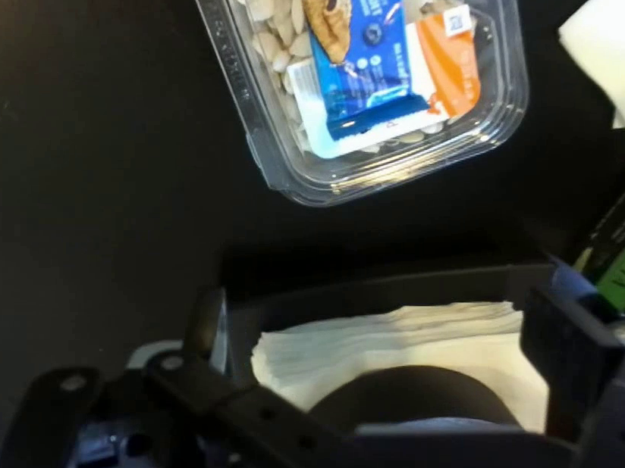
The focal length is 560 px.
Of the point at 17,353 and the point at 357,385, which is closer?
the point at 357,385

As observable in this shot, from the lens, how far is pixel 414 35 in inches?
10.58

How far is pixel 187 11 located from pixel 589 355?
0.890 feet

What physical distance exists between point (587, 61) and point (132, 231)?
0.995 feet

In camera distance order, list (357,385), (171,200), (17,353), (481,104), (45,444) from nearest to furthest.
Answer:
(45,444)
(481,104)
(357,385)
(171,200)
(17,353)

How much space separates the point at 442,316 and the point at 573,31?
189mm

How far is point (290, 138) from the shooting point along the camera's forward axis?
0.288 metres

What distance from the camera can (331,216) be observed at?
0.375 m

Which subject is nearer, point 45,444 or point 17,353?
point 45,444

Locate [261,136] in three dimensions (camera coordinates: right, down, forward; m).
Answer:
(-0.026, -0.049, 0.280)

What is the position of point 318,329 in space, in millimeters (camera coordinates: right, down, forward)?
(4, 61, 355)

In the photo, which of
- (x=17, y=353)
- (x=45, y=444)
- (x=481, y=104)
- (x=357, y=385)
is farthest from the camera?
(x=17, y=353)

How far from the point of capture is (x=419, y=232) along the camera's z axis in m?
0.390

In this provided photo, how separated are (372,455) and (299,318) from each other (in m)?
0.288

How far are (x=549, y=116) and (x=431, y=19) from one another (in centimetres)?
14.1

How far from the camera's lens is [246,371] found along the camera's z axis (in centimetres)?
36.2

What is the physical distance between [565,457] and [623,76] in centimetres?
33.4

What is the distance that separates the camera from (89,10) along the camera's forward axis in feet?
0.994

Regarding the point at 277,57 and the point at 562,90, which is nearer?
the point at 277,57

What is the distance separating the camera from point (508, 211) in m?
0.394

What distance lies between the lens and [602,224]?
0.397 meters

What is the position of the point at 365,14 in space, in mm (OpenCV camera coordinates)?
(23, -98, 252)

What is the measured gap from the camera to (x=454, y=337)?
343 millimetres
